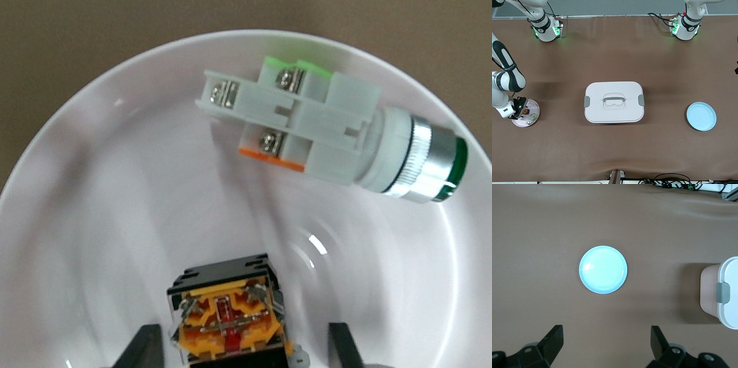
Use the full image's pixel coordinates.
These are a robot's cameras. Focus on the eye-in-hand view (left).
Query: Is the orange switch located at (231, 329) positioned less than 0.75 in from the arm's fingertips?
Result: nope
